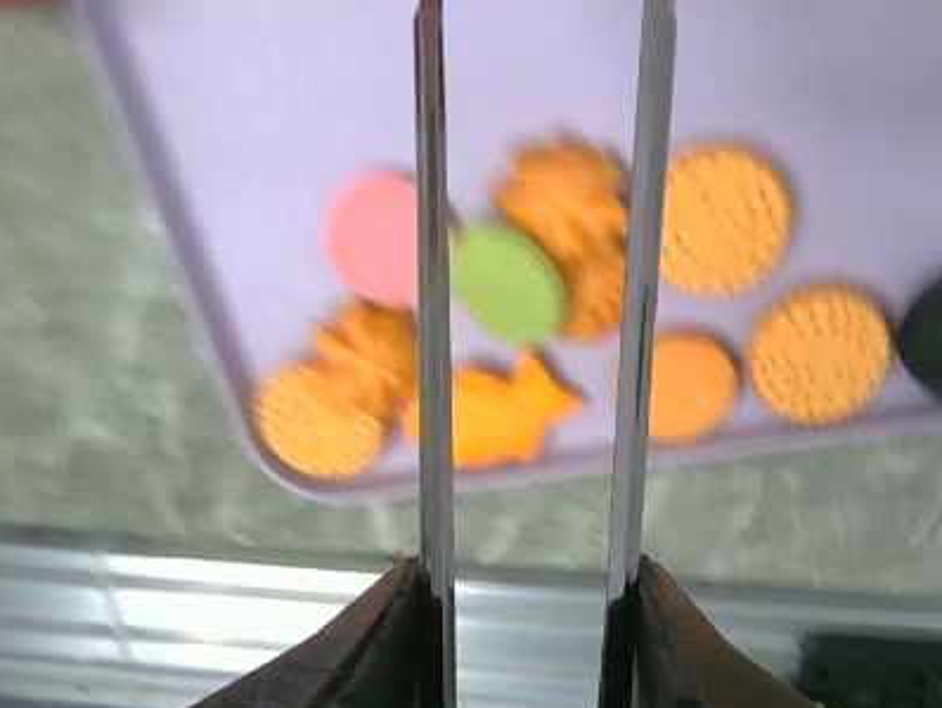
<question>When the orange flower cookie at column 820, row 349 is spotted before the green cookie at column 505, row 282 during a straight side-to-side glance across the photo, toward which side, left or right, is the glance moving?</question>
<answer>left</answer>
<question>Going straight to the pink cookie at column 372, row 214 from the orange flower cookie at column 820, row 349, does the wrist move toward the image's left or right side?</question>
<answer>left</answer>
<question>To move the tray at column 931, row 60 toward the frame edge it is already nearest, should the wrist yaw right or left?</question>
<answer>left</answer>
